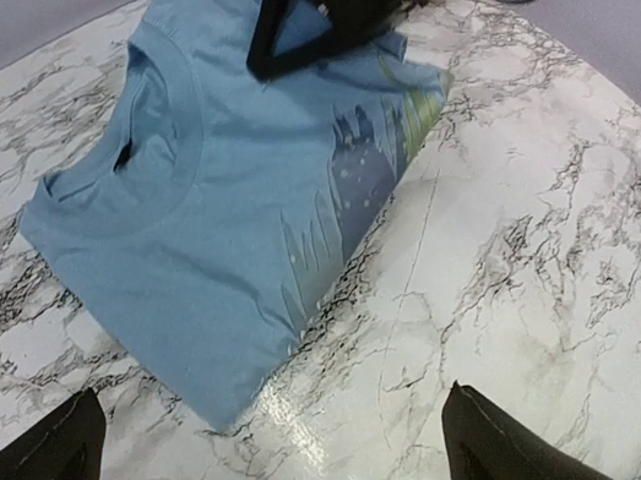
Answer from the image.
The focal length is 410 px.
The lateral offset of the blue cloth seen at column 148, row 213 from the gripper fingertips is 3 inches left.
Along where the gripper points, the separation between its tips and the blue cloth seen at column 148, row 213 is 6 inches.
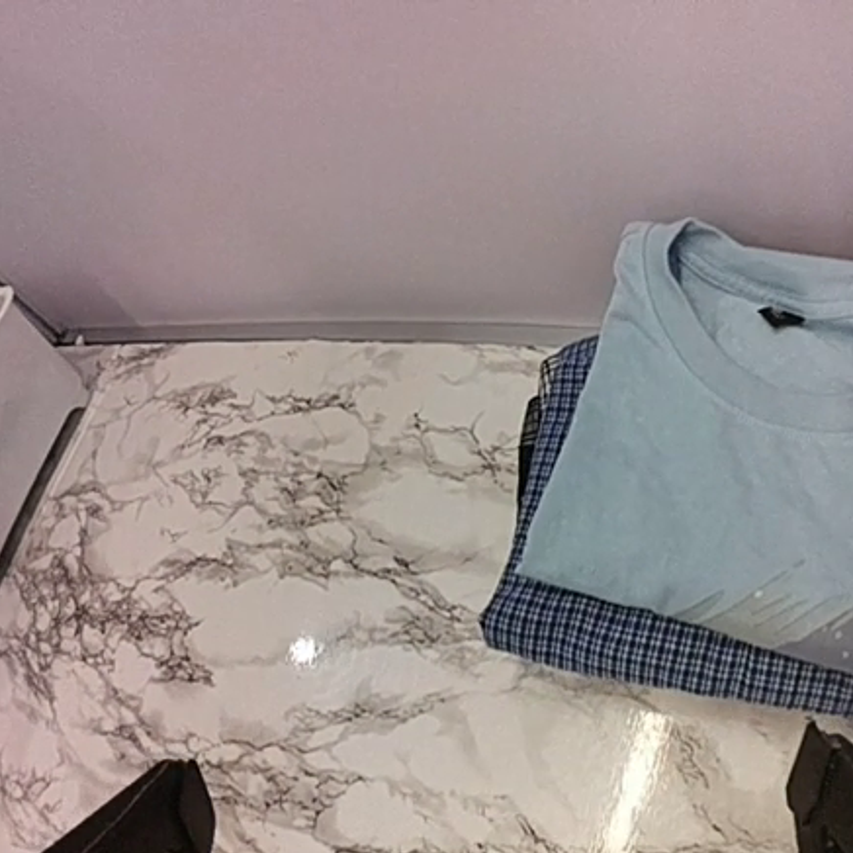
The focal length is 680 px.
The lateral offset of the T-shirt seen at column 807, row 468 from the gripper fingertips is 6 inches right.
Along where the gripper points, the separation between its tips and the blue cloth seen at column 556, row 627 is 8 inches.
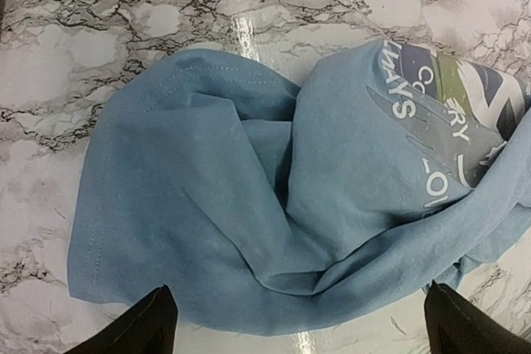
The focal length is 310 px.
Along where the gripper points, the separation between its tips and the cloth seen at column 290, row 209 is 2 inches.
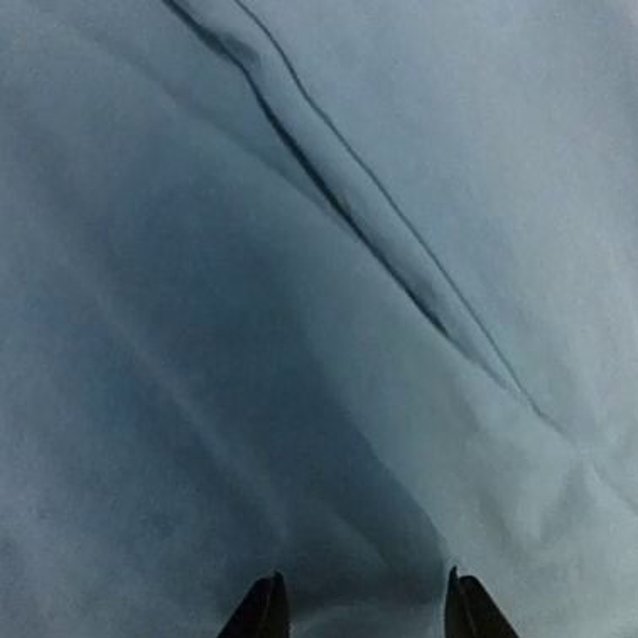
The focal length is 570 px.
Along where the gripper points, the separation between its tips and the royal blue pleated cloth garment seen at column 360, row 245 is 1 inch.
